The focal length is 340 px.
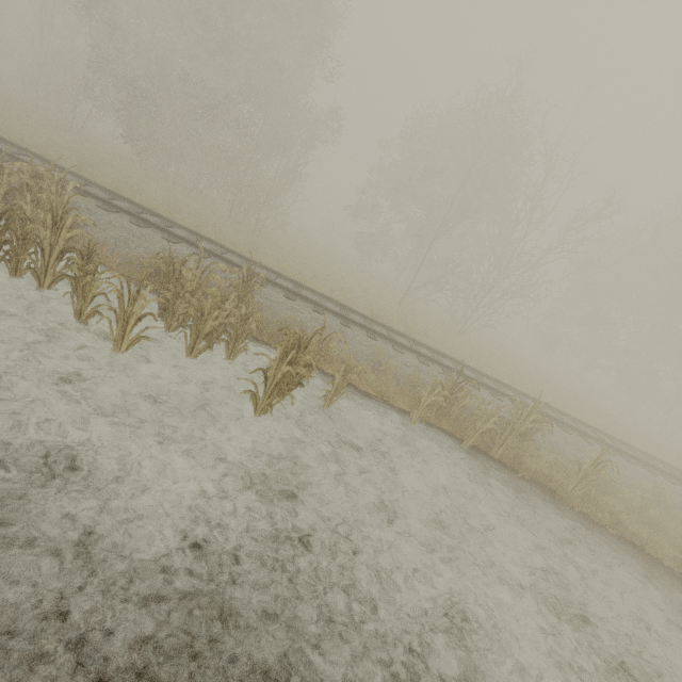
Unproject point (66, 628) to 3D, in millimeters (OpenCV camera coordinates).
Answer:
(-2172, 2273, 2699)

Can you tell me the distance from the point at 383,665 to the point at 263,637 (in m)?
1.32

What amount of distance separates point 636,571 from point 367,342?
825 centimetres

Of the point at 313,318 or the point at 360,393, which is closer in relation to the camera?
the point at 360,393

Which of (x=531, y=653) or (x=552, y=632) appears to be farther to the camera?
(x=552, y=632)

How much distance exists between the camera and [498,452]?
911cm

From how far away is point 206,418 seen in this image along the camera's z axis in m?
5.62

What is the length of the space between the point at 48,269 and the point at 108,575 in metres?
5.75

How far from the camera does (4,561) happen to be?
289cm

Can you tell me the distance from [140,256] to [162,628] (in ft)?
27.9

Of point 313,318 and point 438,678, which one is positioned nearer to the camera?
point 438,678

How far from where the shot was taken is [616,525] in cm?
884

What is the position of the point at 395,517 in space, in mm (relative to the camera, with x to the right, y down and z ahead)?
(902, 2899, 5605)

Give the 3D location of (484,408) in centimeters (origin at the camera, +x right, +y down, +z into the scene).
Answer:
(362, 171, 860)

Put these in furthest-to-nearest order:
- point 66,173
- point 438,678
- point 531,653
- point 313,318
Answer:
point 313,318 → point 66,173 → point 531,653 → point 438,678

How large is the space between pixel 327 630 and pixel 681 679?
20.3 feet

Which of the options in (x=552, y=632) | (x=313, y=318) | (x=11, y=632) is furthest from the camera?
(x=313, y=318)

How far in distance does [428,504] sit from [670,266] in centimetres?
3086

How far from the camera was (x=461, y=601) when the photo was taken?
15.6ft

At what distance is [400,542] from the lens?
516 cm

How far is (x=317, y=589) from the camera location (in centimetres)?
393

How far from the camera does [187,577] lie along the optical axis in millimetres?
3420

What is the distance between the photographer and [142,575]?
10.7 feet
